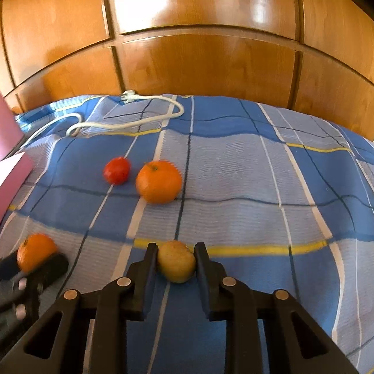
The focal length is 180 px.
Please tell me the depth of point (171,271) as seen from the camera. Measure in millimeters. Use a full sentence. The z-distance from the camera to point (171,271) is 98mm.
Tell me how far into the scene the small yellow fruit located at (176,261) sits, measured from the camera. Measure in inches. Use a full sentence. The distance from the camera to the small yellow fruit located at (176,261) is 3.9in.
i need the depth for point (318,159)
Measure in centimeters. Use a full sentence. The z-distance from the camera to point (318,159) is 19.7cm.
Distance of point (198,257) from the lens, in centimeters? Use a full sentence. In camera coordinates, point (198,257) has a depth of 10.1cm.
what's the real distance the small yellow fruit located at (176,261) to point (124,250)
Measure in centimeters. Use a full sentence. distance from the small yellow fruit located at (176,261) to point (124,250) is roughly 4.9cm
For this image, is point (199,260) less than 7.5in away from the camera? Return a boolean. True
